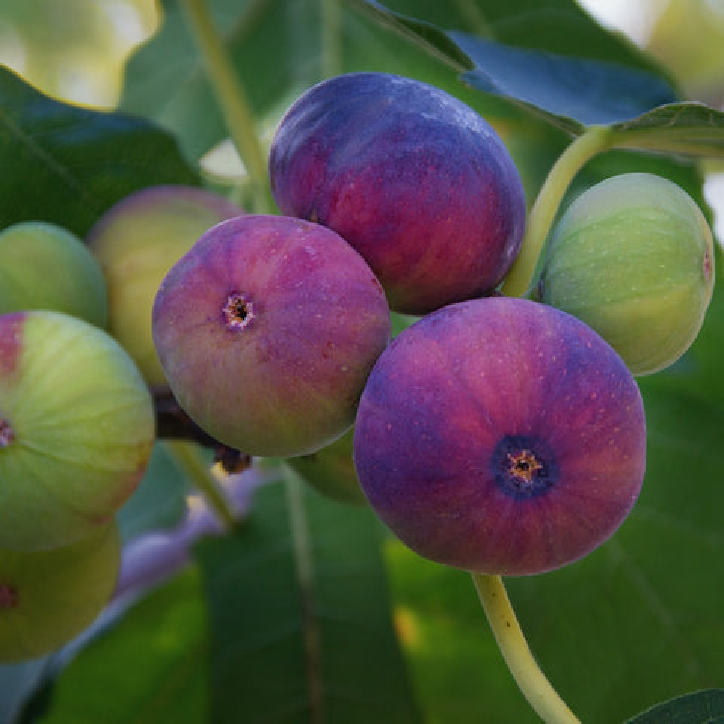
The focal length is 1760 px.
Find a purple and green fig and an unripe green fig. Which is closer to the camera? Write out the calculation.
Purple and green fig: at (500, 436), depth ≈ 27.5 cm
Unripe green fig: at (634, 267), depth ≈ 30.8 cm
Compare the depths: 27.5 < 30.8
Answer: purple and green fig
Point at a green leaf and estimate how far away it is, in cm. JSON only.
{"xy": [563, 83], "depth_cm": 38.0}
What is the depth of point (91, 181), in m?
0.378
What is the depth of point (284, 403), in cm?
28.6
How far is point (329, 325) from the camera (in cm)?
28.8
